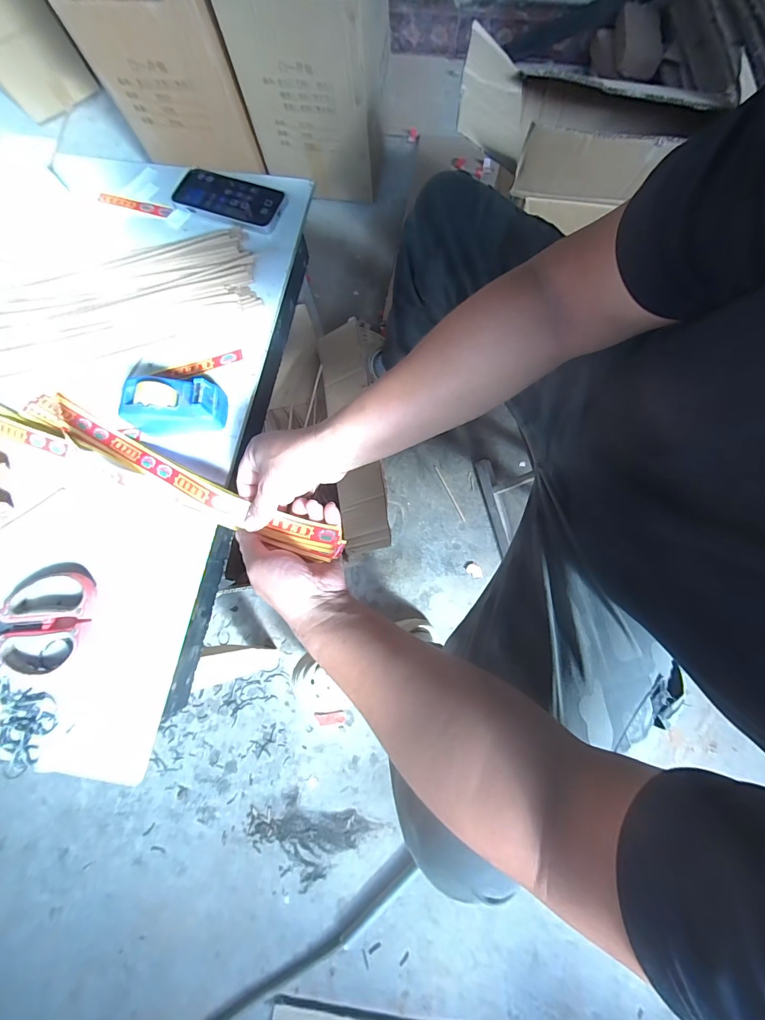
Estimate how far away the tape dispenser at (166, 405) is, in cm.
43.3
